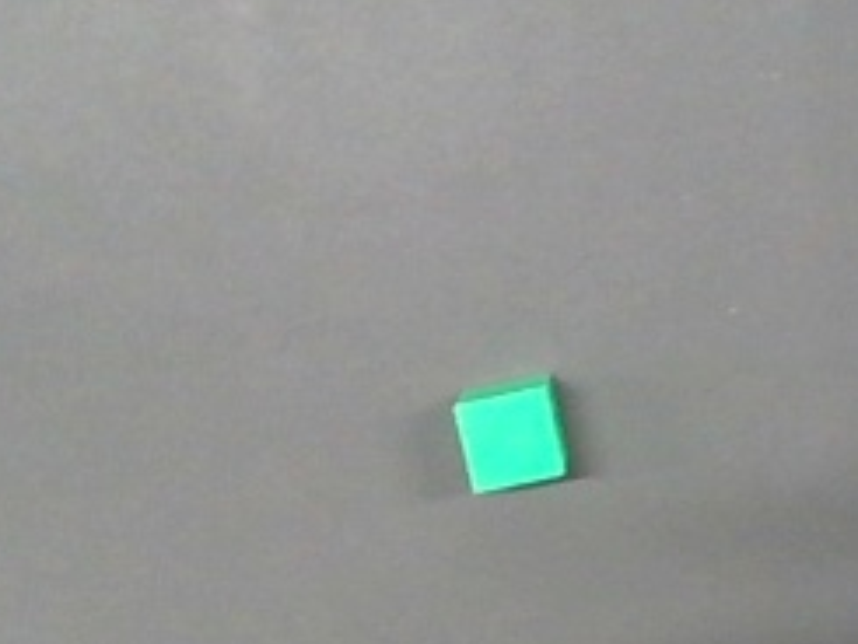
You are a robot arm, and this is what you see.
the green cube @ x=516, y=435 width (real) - 4.0 cm
